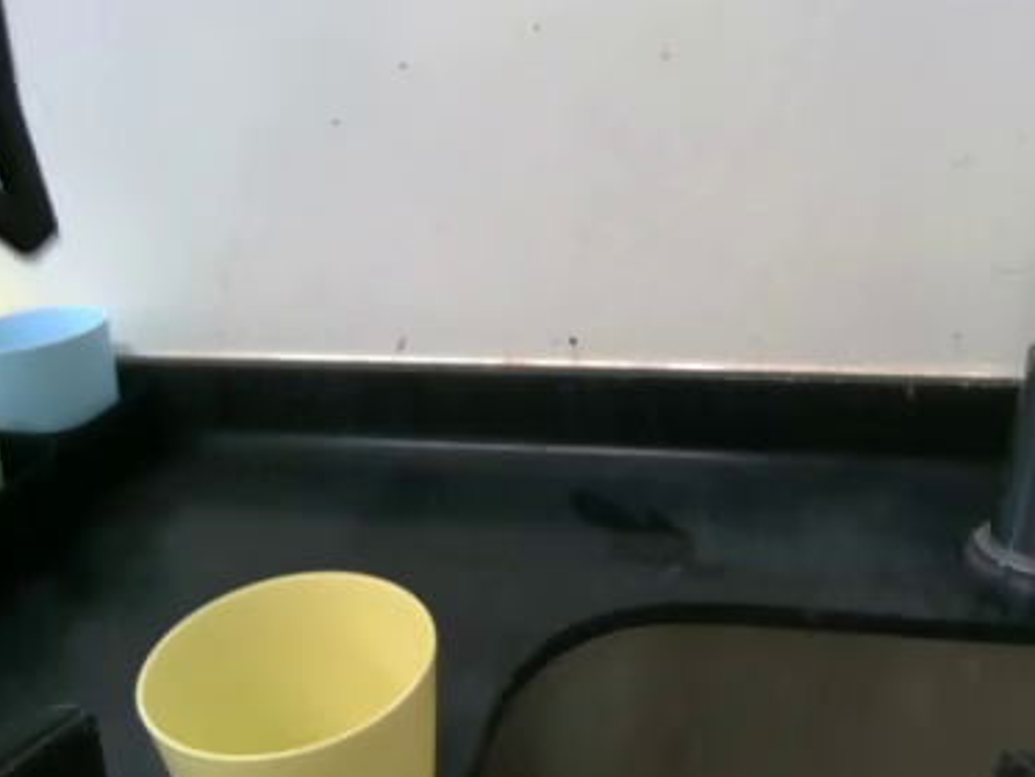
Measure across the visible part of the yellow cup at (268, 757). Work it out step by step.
Real span ≈ 6.7 cm
Edges: (162, 757), (431, 757)
Apparent span = 431 - 162 = 269 px
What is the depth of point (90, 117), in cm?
49.5
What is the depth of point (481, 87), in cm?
45.3
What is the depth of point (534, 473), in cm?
50.4
